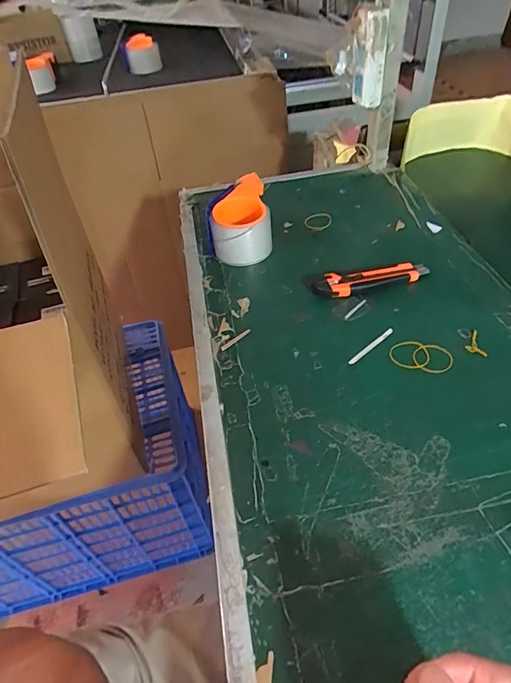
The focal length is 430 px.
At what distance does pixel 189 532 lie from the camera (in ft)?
3.32

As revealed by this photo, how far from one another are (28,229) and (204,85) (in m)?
0.82

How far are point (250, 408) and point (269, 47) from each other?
5.786 ft

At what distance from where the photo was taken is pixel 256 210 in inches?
27.42

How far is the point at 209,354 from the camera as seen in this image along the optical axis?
1.735ft

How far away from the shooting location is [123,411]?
708 mm

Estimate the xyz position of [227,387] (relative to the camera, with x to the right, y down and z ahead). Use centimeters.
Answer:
(-3.2, 5.2, 49.4)

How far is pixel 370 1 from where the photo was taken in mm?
698

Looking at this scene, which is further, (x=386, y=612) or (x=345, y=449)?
(x=345, y=449)

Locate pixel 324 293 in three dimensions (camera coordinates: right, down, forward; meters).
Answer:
(0.093, -0.065, 0.580)

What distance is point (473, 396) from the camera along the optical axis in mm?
457

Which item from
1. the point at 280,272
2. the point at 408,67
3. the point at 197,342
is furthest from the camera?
the point at 408,67

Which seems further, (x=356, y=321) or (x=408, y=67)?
(x=408, y=67)

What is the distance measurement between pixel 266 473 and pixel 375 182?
62.1 centimetres

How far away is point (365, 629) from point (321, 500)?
101mm

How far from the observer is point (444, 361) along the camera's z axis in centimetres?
49.2

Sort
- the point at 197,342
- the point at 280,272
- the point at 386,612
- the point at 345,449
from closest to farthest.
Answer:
the point at 386,612, the point at 345,449, the point at 197,342, the point at 280,272

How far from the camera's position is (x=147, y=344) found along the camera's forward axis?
3.526ft

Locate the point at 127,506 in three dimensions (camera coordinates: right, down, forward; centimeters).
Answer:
(-25.2, 32.6, 85.6)

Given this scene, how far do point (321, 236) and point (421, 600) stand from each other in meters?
0.51

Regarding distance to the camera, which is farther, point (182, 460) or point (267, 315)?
point (182, 460)

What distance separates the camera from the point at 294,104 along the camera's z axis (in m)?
1.54

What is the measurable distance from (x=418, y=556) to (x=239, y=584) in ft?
0.48
